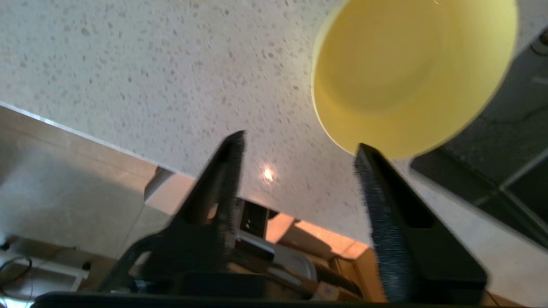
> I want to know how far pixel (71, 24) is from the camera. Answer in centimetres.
17.1 centimetres
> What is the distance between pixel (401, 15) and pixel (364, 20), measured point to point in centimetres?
2.5 centimetres
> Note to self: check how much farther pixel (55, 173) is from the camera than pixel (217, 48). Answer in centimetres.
94.9 centimetres
